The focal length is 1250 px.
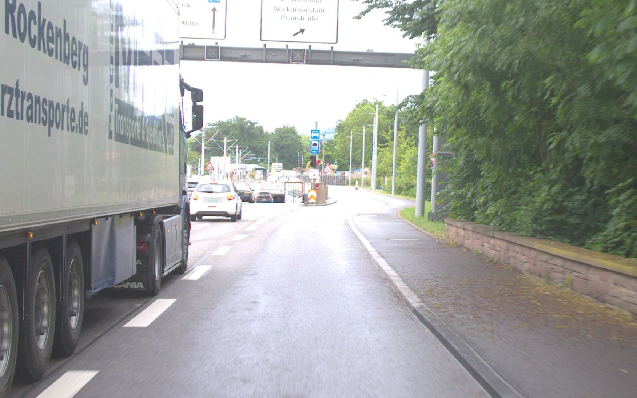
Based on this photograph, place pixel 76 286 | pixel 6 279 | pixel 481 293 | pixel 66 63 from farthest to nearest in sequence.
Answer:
pixel 481 293 → pixel 76 286 → pixel 66 63 → pixel 6 279

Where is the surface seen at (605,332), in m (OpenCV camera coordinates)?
(2.75, 1.26, 11.92)

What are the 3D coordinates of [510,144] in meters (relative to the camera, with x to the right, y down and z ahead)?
(3.27, -0.92, 21.27)

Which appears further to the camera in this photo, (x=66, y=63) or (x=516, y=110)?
(x=516, y=110)

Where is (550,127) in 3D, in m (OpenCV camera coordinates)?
(3.74, -1.15, 20.08)

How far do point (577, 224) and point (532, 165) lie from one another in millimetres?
2371

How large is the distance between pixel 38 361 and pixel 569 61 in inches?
458

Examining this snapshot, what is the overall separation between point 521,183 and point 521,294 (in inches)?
287

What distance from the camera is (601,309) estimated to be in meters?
13.9

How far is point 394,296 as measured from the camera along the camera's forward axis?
16.7 m

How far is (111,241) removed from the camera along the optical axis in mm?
11898

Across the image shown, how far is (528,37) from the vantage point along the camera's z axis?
19.3 meters

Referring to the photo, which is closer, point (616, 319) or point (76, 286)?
point (76, 286)

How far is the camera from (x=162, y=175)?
50.0ft

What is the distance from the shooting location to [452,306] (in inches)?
578

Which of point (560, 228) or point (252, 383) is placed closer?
point (252, 383)

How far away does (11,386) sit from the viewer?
822 centimetres

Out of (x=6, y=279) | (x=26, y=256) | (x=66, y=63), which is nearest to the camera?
(x=6, y=279)

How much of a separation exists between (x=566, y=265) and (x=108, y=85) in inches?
303

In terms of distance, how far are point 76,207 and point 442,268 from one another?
11.8 meters

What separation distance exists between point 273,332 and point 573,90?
22.3 ft

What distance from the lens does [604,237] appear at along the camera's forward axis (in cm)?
1884

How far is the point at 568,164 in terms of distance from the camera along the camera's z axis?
19.8m
